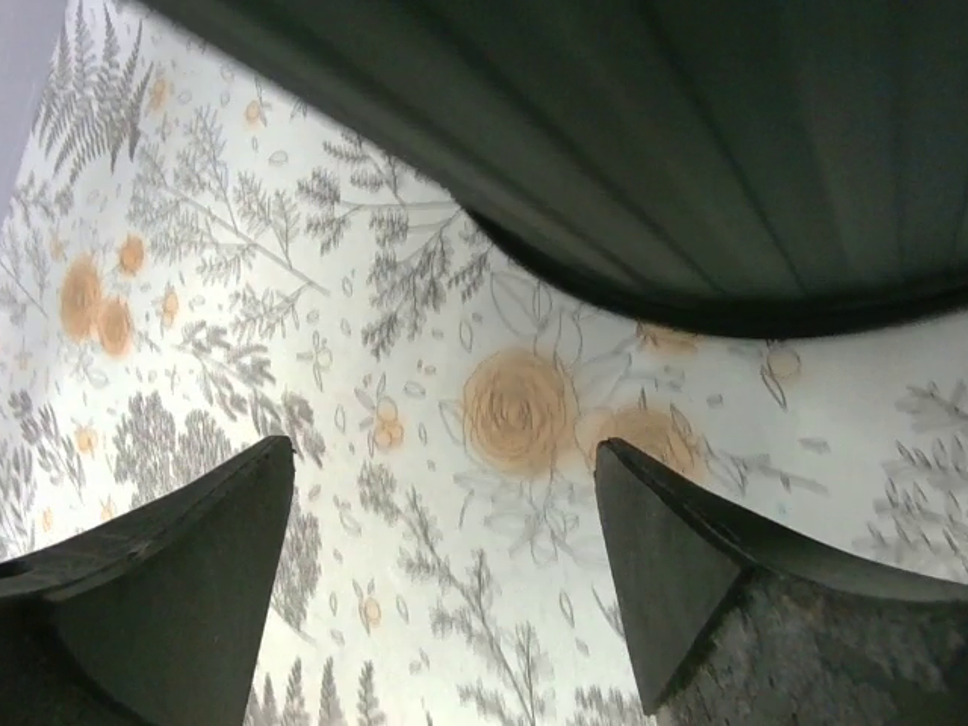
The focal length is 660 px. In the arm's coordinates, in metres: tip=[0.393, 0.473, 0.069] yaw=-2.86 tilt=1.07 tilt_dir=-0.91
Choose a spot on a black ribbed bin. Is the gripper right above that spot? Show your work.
Black ribbed bin: pixel (707, 152)
Spot straight below the gripper: (554, 442)
Offset right in the image ≈ 0.070 m
Offset up in the image ≈ 0.039 m
Image right, in the arm's axes = (cos(yaw), sin(yaw)) = (cos(-2.86), sin(-2.86)) = (-0.961, -0.278)
Image up, in the arm's axes = (-sin(yaw), cos(yaw)) = (0.278, -0.961)
Move = offset right · image right + offset up · image up = 0.070 · (-0.961, -0.278) + 0.039 · (0.278, -0.961) = (-0.056, -0.057) m
New position = tip + move = (0.393, 0.473) + (-0.056, -0.057) = (0.337, 0.416) m
Distance to move = √((-0.056)² + (-0.057)²) = 0.080 m
Lined up (within 0.02 m)? 0.080 ≥ 0.02, so no
